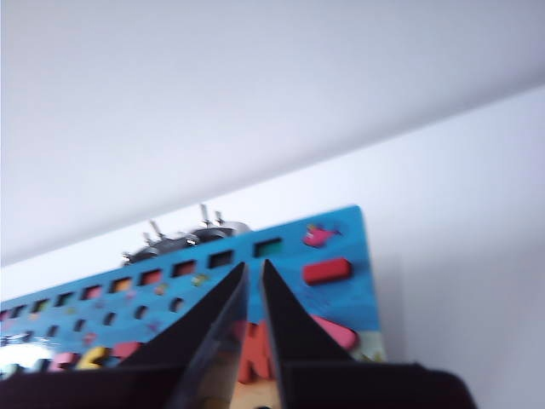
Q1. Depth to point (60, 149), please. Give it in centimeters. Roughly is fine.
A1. About 71 cm.

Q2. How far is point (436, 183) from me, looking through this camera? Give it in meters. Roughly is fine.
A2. About 0.44 m.

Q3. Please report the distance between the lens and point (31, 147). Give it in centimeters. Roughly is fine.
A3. About 71 cm.

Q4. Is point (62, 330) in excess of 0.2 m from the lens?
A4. Yes.

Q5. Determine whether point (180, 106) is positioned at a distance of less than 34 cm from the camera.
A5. No.

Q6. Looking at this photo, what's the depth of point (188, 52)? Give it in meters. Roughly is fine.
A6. About 0.57 m.

